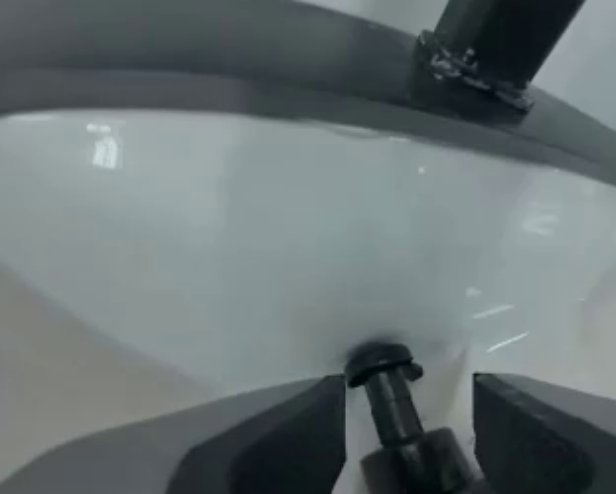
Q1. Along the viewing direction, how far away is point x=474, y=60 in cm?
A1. 9.0

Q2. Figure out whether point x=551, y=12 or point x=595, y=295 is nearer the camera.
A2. point x=551, y=12

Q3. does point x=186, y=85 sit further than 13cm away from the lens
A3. No.

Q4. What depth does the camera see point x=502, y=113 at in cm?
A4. 9.7

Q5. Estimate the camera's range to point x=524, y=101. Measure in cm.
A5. 10.0

